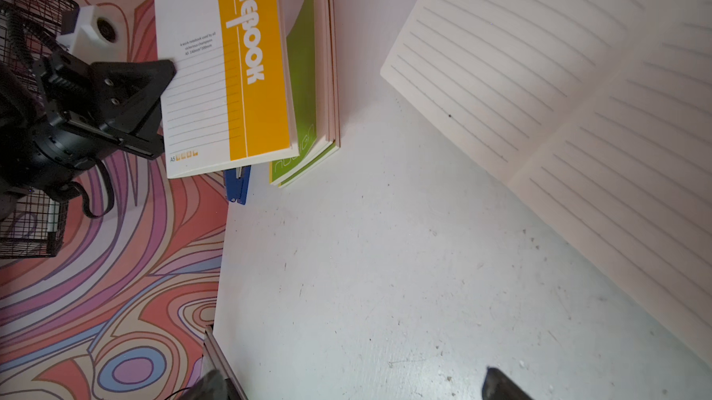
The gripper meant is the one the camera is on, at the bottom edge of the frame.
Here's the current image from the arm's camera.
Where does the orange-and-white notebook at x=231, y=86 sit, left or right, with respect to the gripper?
left

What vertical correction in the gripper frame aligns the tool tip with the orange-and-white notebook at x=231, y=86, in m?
up: 0.092 metres

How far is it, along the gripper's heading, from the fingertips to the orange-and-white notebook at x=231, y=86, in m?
0.223 metres

